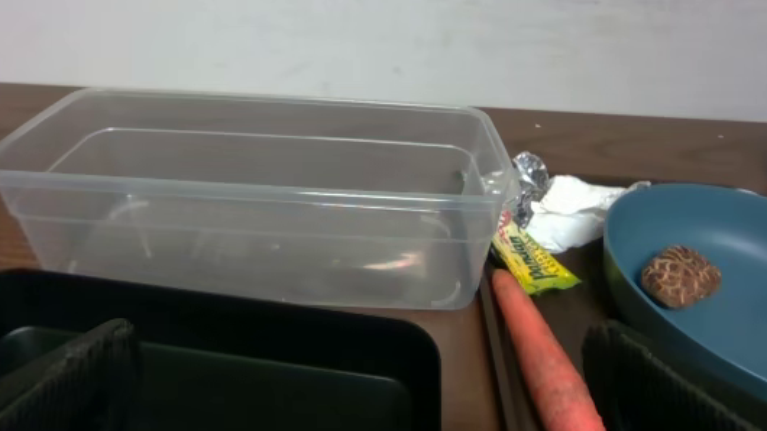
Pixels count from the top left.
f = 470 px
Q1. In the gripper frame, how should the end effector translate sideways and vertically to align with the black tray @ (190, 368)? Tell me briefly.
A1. You'd move 102 mm left and 144 mm down.

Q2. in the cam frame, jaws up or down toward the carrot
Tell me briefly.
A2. Down, in the camera frame.

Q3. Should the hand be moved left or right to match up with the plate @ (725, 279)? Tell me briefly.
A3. The answer is right.

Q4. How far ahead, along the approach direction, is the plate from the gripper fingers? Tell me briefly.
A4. Something like 211 mm.

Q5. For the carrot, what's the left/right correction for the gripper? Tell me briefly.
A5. Roughly 99 mm right.

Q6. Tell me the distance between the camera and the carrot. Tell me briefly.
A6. The depth is 256 mm.

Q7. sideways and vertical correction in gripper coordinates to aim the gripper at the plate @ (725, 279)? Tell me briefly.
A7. Move 270 mm right and 149 mm down.

